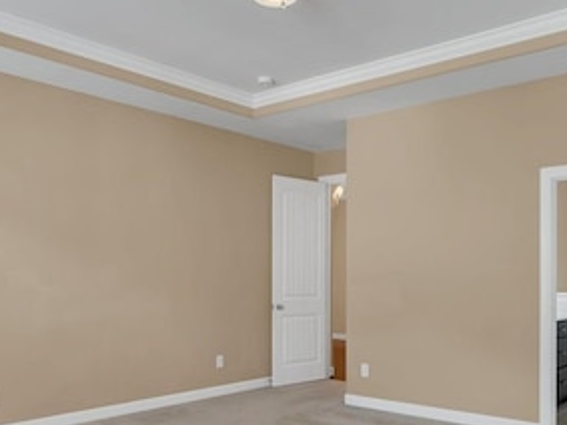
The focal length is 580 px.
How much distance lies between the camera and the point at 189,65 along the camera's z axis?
511 cm

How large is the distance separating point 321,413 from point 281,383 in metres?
1.40

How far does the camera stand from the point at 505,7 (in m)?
3.74

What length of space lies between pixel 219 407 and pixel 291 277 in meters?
1.84

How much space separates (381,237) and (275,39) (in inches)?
81.9

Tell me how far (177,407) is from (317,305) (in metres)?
2.15

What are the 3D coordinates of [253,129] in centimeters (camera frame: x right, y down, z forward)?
(-28, -85, 640)

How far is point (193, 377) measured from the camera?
587cm

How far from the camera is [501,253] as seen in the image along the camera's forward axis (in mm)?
4633

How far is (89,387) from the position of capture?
16.9 feet

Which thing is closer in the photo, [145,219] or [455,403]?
[455,403]

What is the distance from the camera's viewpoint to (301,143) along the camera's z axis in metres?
7.00

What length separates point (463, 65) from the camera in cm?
436

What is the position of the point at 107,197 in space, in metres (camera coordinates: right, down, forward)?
(-1.53, -0.10, 5.45)

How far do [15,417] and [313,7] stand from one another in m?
3.80

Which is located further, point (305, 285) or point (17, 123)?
point (305, 285)

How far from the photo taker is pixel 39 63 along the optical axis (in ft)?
15.4

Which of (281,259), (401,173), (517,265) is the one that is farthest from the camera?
(281,259)

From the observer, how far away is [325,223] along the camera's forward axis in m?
7.22

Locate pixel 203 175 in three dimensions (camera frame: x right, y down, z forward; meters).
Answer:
(-0.78, -0.35, 6.18)

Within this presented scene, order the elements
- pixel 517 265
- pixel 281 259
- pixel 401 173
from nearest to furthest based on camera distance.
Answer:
pixel 517 265
pixel 401 173
pixel 281 259

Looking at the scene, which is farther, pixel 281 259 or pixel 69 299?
pixel 281 259

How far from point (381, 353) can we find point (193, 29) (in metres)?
3.18
